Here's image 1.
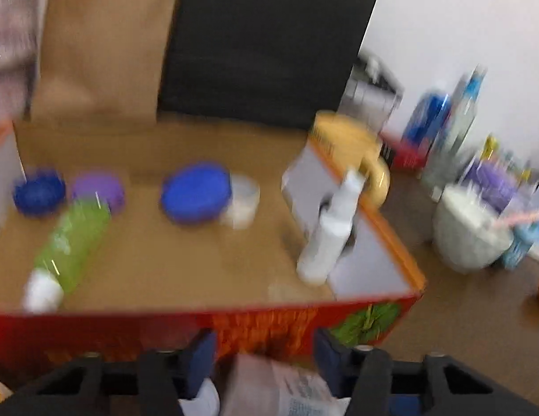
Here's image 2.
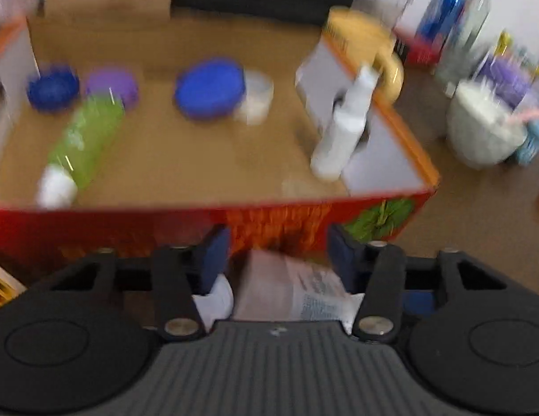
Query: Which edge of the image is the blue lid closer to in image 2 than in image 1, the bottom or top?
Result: top
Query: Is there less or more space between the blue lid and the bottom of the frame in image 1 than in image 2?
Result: less
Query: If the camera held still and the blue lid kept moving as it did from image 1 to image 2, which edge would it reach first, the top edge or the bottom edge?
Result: the top edge
